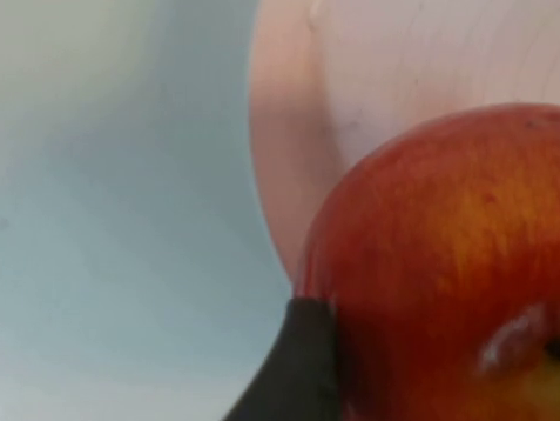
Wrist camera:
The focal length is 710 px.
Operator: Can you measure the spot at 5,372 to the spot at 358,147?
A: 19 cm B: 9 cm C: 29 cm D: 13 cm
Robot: D: 13 cm
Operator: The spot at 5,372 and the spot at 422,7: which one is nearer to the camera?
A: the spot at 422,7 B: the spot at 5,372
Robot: A: the spot at 422,7
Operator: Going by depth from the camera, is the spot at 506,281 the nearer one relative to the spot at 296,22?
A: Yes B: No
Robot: A: Yes
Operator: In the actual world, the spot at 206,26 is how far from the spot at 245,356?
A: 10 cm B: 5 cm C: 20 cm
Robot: A: 10 cm
